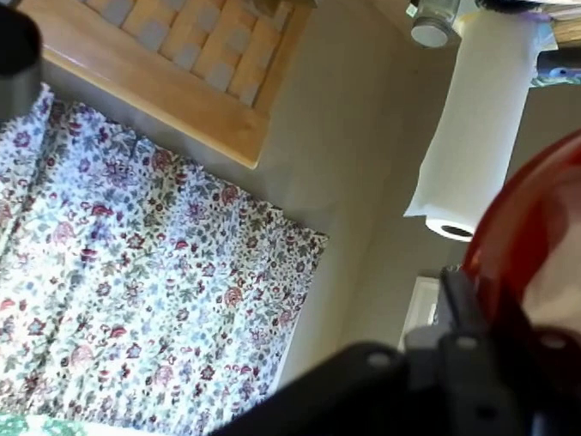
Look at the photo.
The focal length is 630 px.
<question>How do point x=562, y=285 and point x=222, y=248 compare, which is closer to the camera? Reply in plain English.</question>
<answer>I'd say point x=562, y=285.</answer>
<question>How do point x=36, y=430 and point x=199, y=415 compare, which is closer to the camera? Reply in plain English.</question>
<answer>I'd say point x=36, y=430.</answer>
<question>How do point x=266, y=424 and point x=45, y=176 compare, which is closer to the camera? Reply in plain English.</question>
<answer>I'd say point x=266, y=424.</answer>
